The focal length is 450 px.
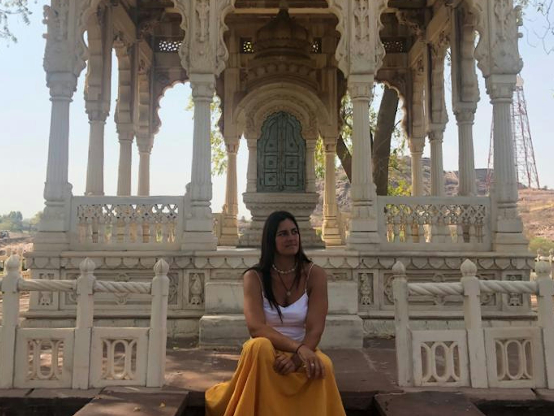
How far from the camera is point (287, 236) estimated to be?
3.30m

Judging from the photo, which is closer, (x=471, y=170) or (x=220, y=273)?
(x=220, y=273)

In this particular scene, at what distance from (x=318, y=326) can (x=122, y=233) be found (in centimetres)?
699

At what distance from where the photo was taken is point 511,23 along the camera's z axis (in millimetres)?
7579

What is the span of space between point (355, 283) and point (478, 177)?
58.6 metres

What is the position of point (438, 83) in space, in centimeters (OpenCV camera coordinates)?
(382, -295, 1064)

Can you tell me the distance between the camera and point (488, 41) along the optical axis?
7.55 meters

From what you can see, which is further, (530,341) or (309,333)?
(530,341)

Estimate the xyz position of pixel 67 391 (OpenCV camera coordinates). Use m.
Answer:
(-1.83, 1.60, 3.97)

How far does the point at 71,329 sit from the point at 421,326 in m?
5.20

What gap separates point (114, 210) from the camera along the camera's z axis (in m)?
7.52

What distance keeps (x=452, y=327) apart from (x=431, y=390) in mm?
3608

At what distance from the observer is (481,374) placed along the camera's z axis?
402 centimetres

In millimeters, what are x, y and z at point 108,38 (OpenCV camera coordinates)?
(-3468, -3484, 9335)

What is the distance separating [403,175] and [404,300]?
19412 mm

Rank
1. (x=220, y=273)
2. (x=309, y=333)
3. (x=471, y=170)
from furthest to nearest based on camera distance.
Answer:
(x=471, y=170)
(x=220, y=273)
(x=309, y=333)

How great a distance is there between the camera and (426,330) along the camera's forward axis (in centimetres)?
411

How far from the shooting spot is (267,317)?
3314mm

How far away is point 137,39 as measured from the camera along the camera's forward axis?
10.7 metres

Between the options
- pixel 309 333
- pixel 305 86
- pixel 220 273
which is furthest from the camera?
pixel 305 86

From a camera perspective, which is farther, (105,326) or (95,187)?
(95,187)

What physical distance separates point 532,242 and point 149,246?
1095 inches

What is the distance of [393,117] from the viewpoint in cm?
1290
